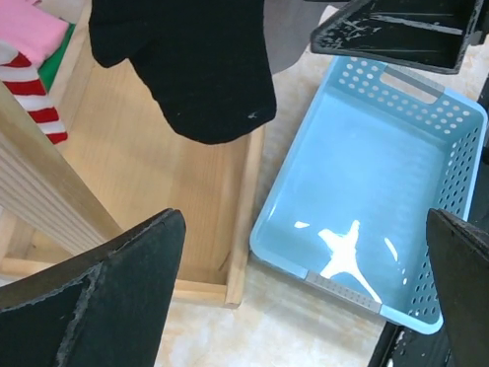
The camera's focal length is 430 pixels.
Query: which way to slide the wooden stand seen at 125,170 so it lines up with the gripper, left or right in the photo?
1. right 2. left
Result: 1. right
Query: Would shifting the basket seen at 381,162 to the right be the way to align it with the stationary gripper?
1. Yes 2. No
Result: 2. No
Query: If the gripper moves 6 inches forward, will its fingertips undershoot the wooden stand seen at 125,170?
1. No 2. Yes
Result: 2. Yes
